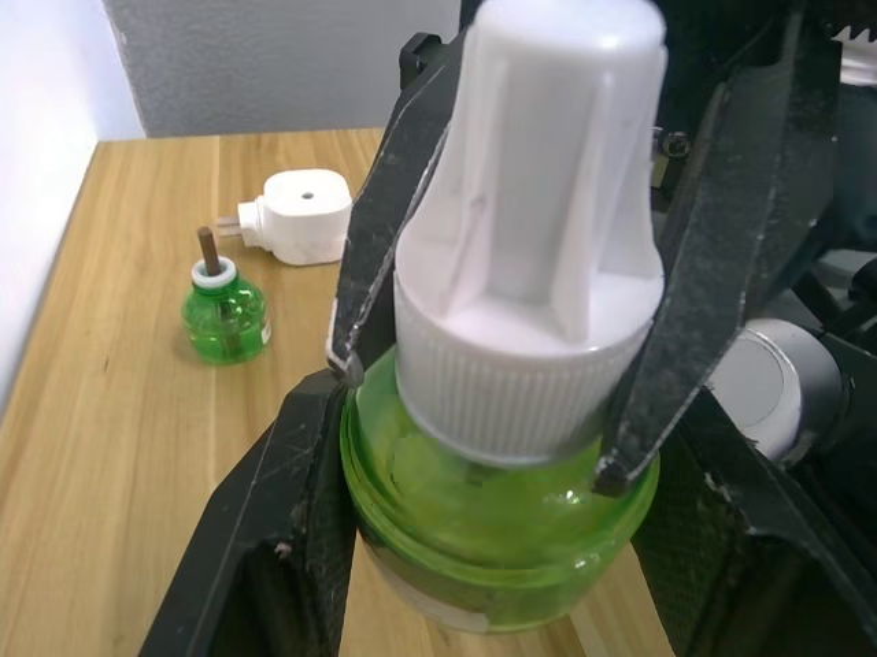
| width of the green bottle near <224, 308> in scene | 40 mm |
| nearest to cam (the green-labelled liquid bottle near <528, 286>|the green bottle near <224, 308>) | the green-labelled liquid bottle |
